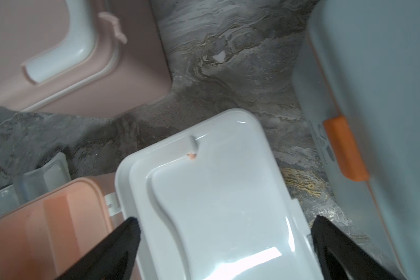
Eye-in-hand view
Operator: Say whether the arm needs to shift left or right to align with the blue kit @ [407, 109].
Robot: Right
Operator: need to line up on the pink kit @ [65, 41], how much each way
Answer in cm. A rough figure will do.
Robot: 15 cm to the left; 8 cm up
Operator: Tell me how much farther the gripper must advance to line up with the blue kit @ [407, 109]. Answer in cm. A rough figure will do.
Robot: ~4 cm
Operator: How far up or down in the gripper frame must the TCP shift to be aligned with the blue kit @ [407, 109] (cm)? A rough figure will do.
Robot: 5 cm up
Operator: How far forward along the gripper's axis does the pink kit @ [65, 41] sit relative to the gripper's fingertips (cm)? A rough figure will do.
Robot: ~11 cm
